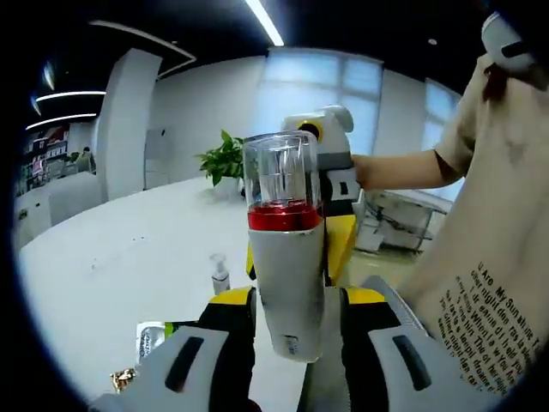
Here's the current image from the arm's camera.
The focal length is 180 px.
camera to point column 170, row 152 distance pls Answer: About 238.1 centimetres from the camera.
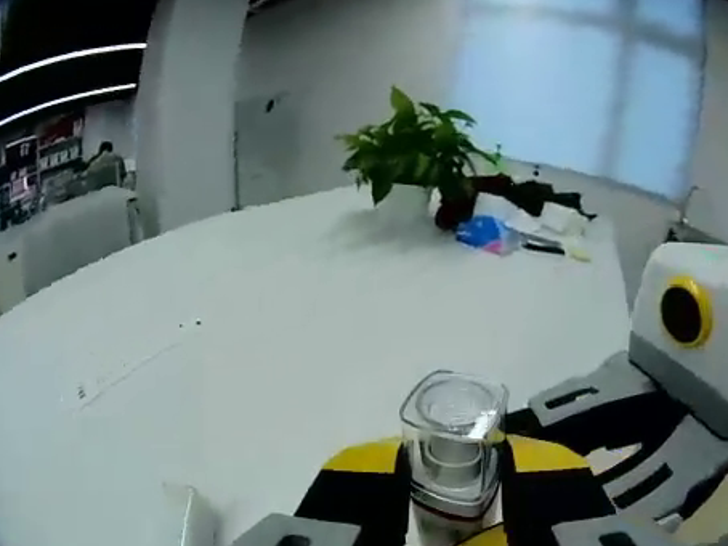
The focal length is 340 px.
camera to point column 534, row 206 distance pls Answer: About 108.1 centimetres from the camera.
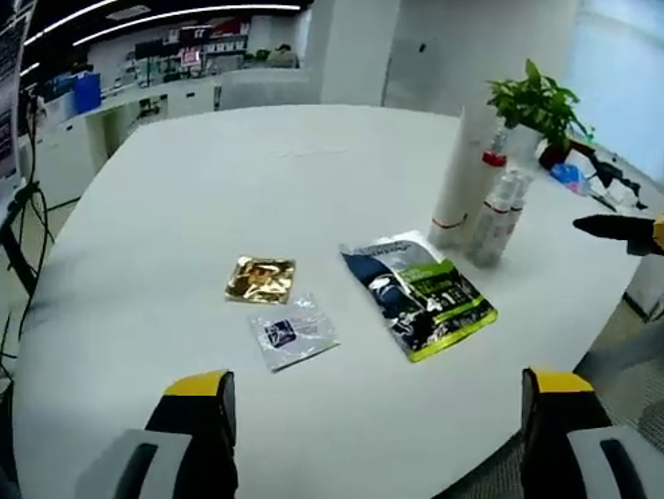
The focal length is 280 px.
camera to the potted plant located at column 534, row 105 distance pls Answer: About 68.0 centimetres from the camera.
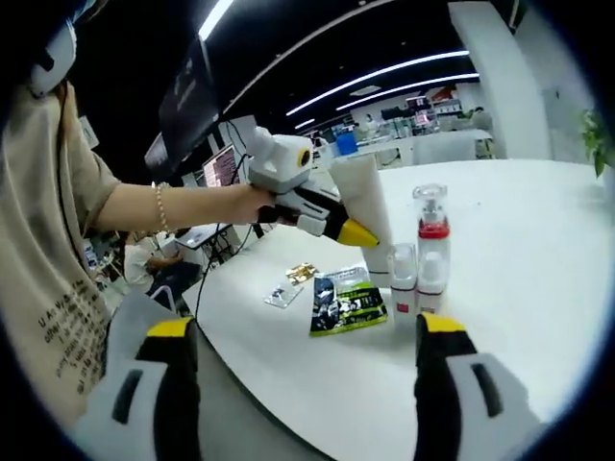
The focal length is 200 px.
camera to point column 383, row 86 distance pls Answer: About 431.3 centimetres from the camera.
